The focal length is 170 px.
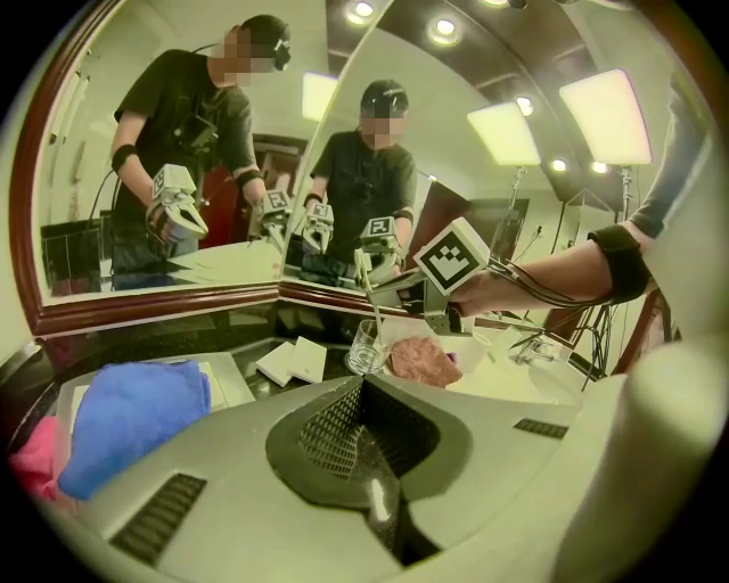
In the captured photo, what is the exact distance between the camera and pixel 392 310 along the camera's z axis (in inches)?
15.17

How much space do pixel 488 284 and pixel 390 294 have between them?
0.462ft

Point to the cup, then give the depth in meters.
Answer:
(367,347), 0.309 meters

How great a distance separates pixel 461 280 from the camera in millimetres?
187

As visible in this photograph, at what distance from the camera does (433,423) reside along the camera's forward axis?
0.175ft

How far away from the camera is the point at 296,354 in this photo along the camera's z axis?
28.3cm

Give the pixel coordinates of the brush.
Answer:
(377, 317)

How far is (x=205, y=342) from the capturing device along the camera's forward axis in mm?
210

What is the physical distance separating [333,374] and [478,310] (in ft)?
0.894

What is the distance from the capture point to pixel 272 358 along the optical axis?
271 millimetres

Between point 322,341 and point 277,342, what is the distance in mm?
99

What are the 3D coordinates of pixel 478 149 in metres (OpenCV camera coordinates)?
(1.205, -1.424, 1.242)

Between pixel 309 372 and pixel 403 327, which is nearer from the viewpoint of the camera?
pixel 309 372

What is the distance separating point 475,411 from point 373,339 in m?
0.250

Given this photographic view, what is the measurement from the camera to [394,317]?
39.2 cm

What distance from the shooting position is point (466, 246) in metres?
0.176

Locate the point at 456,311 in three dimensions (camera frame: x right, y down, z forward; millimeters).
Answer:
(140, 32, 231)

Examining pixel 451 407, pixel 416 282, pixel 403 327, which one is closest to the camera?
pixel 451 407

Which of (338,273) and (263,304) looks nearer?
(263,304)
